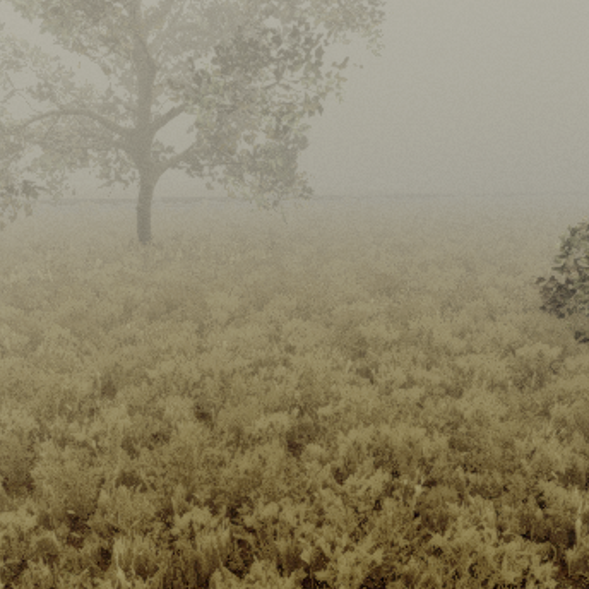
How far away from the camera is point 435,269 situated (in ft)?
46.7

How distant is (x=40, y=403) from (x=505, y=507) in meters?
5.01

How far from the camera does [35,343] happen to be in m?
8.89

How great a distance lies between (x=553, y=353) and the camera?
783cm

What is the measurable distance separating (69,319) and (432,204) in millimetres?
32455

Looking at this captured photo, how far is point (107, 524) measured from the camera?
13.7 feet

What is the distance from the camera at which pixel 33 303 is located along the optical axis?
10.9 m

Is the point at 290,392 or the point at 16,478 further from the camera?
the point at 290,392

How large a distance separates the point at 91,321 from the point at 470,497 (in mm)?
7355

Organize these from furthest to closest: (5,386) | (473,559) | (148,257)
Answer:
(148,257) > (5,386) > (473,559)

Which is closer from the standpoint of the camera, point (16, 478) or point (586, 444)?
point (16, 478)

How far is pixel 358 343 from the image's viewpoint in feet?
29.8

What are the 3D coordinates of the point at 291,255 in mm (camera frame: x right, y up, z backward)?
(-93, 1083, -17871)

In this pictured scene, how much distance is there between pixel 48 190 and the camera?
2157 centimetres

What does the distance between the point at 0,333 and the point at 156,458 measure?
18.5 feet

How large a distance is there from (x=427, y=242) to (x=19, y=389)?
15.7 m

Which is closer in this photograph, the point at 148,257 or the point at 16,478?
the point at 16,478

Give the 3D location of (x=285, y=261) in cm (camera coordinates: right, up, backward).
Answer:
(-29, 86, -1663)

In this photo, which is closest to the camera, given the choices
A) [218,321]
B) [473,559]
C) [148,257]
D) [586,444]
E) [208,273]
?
[473,559]

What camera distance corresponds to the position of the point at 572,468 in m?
5.36

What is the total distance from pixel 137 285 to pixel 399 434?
8.84 metres
